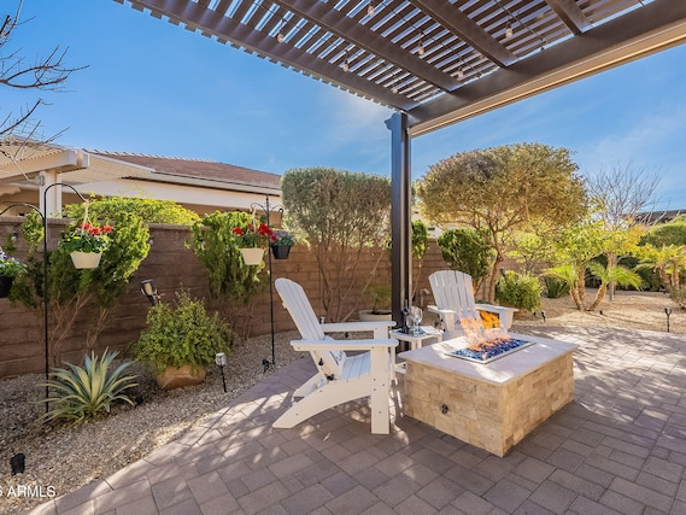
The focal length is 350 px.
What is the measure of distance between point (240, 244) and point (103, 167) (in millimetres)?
3441

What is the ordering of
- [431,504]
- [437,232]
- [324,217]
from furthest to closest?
1. [437,232]
2. [324,217]
3. [431,504]

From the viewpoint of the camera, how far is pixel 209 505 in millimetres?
1695

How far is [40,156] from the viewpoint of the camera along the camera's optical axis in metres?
5.55

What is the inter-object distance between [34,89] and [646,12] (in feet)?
13.0

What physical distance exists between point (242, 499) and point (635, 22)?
3.96 meters

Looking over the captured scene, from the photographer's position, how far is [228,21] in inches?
108

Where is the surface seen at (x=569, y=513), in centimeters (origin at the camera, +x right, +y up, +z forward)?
(104, -117, 158)

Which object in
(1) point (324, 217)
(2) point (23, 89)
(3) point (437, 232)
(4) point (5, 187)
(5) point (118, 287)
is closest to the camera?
(2) point (23, 89)

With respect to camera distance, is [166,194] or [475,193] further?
[166,194]

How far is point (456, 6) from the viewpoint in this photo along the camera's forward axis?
8.63 feet

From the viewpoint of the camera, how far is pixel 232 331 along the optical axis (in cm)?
423

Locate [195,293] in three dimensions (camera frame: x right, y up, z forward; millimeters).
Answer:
(-1818, -449, 4439)

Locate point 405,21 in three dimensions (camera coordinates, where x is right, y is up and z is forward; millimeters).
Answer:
(508, 1903, 2826)

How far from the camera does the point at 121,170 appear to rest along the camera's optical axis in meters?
5.98

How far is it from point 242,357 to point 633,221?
9827 millimetres

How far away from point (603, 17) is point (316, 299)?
4537mm

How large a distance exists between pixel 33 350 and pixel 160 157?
7498mm

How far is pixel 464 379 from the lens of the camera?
2.16 metres

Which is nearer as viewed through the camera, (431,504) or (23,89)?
(431,504)

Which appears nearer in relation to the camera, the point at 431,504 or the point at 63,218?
the point at 431,504

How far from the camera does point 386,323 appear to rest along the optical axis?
2888mm

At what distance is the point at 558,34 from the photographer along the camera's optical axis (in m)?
2.84
